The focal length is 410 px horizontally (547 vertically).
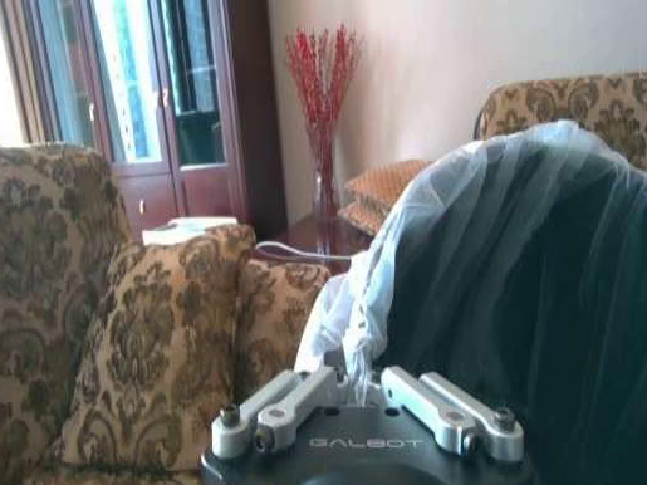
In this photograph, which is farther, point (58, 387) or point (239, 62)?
point (239, 62)

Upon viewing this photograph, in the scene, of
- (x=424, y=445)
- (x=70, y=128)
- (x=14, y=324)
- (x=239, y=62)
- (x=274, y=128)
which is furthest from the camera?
(x=70, y=128)

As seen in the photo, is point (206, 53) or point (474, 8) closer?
point (474, 8)

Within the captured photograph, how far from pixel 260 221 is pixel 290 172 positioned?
335 millimetres

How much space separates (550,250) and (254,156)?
203.0 cm

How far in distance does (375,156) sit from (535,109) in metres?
0.84

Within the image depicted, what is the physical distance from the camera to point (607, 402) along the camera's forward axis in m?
0.23

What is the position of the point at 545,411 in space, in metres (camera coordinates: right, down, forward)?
(0.135, 0.077, 0.246)

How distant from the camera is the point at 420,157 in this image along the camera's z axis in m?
2.10

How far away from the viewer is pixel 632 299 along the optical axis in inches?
8.78

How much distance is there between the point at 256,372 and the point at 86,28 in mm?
2202

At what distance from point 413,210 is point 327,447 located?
110 millimetres

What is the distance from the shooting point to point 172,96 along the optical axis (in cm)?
219.5

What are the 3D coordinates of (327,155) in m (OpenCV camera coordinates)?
(0.019, -0.340, 2.098)

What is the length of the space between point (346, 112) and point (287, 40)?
1.373ft

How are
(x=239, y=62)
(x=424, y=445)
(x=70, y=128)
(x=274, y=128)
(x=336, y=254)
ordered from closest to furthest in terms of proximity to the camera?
(x=424, y=445), (x=336, y=254), (x=239, y=62), (x=274, y=128), (x=70, y=128)

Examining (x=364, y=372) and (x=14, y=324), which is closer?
(x=364, y=372)

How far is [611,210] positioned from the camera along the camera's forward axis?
224mm

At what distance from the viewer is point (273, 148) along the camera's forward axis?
7.653 ft

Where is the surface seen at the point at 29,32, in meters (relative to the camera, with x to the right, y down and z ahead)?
(-1.827, -0.982, 2.528)

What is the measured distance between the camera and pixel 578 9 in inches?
67.40

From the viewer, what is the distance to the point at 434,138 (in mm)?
2058

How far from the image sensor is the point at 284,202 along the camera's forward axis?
245.4cm
